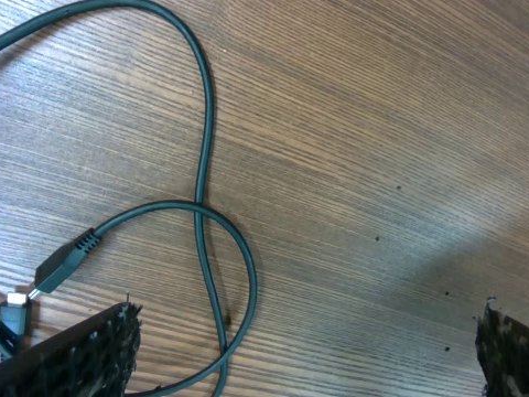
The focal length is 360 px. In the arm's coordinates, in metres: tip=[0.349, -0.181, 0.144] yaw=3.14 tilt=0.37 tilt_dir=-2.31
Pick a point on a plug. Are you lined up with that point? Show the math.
Plug: at (64, 260)
Going straight down, the gripper lands at: (255, 207)
Offset right in the picture ≈ -0.113 m
Offset up in the picture ≈ -0.024 m
Picture right, in the arm's axes = (cos(yaw), sin(yaw)) = (cos(3.14), sin(3.14)) = (-1.000, 0.002)
Picture up, in the arm's axes = (-sin(yaw), cos(yaw)) = (-0.002, -1.000)
Move = offset right × picture right + offset up × picture up = -0.113 × (-1.000, 0.002) + (-0.024) × (-0.002, -1.000) = (0.113, 0.024) m
New position = tip + move = (0.349, -0.181) + (0.113, 0.024) = (0.462, -0.157) m
Length of the move = √(0.113² + 0.024²) = 0.116 m
Lined up (within 0.02 m)? 0.116 ≥ 0.02, so no
